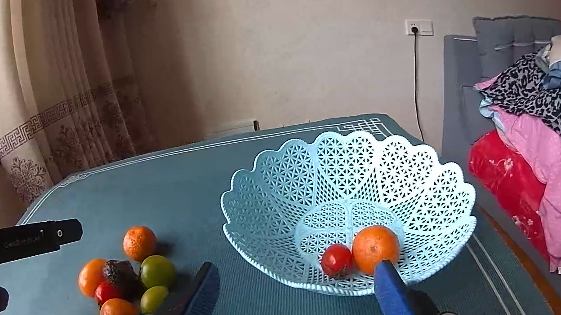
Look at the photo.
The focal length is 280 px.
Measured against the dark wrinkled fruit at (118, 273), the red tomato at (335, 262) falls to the right in the image.
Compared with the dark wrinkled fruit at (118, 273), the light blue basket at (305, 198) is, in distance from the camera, farther.
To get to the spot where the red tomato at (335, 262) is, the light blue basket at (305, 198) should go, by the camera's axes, 20 millimeters right, 47 millimeters down and 99 millimeters back.
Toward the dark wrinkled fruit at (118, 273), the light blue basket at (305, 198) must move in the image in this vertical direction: down.
